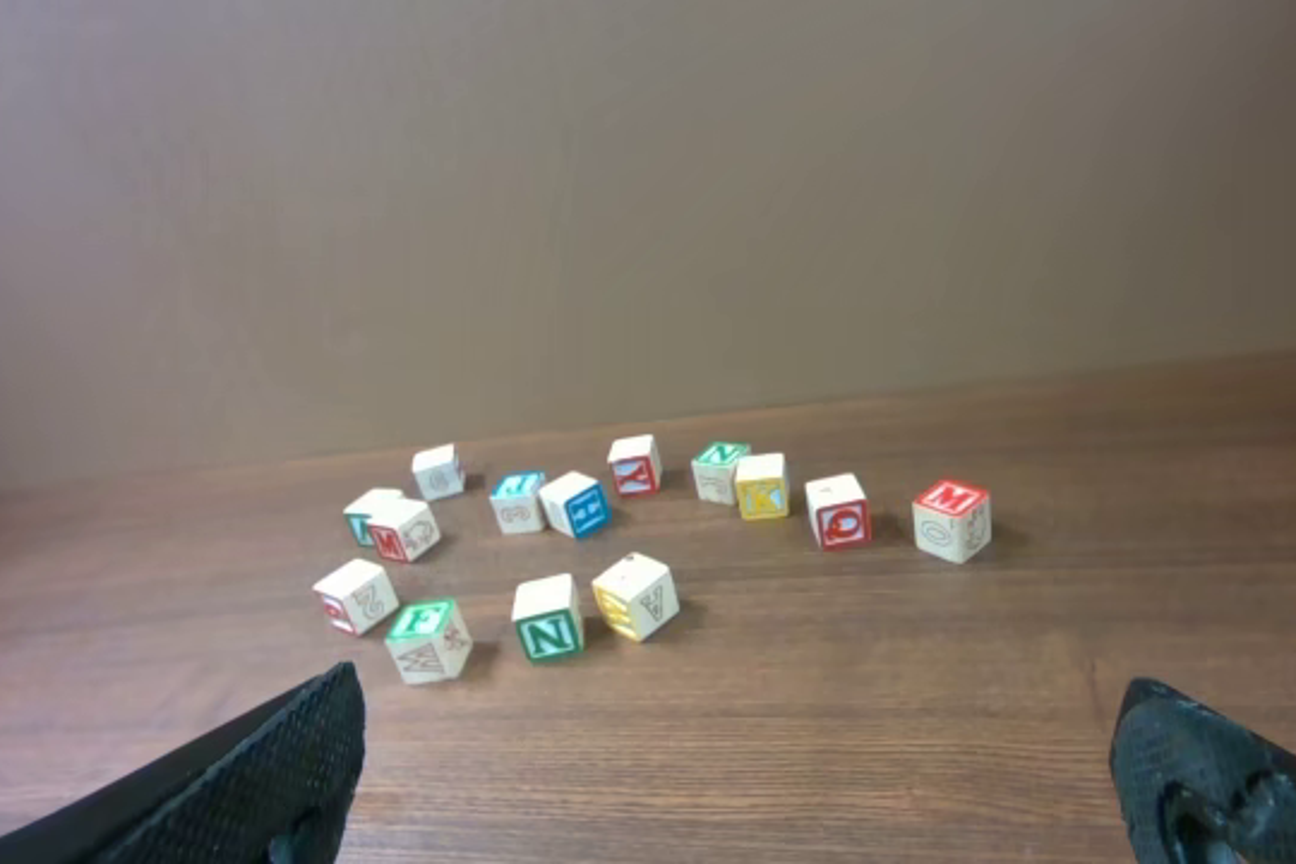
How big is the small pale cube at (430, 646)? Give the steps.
Real size ≈ 4.1 cm
Edges: (413, 603), (443, 677)
Apparent size = √((443 − 413)² + (677 − 603)²) = 80 px
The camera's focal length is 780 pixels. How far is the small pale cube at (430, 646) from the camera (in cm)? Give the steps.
Depth = focal length × real size / apparent size = 780 × 4.1 / 80 = 40.0 cm
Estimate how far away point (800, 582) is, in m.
0.418
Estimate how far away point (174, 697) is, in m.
0.425
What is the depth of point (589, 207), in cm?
58.1
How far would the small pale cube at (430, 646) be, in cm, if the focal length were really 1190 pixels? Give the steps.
Depth = focal length × real size / apparent size = 1190 × 4.1 / 80 = 61.0 cm
